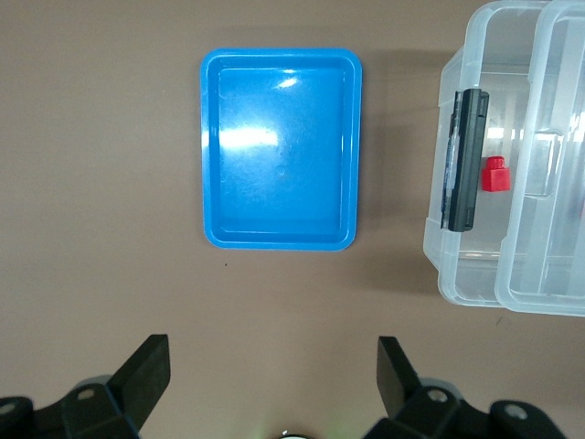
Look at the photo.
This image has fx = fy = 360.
[INFO] the blue tray seen at (208, 145) - width (cm): 26.4
[INFO] measured distance the red block seen at (494, 174) to the black clip seen at (464, 160) (cm): 16.8
[INFO] distance from camera to the red block seen at (494, 174) (cm): 57.2
